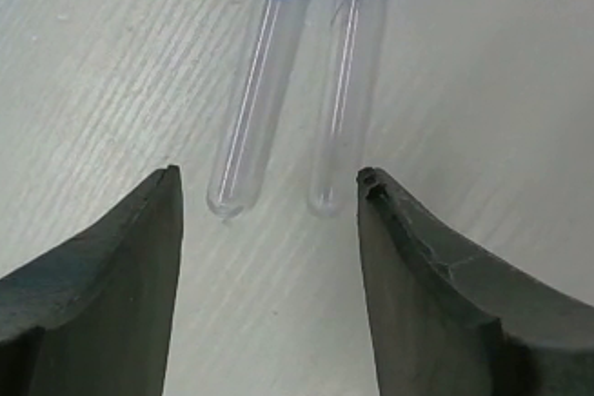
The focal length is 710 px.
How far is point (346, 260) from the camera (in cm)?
21.1
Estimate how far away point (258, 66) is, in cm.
21.3
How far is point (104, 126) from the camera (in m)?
0.220
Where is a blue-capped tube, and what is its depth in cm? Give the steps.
Location: (238, 168)
Edges: (241, 72), (286, 83)
Span in the image = sqrt((286 - 241)**2 + (83 - 72)**2) = 46 px
True span ~ 1.4 cm
Depth = focal length * true span / span in the image = 710 * 1.4 / 46 = 21.6 cm
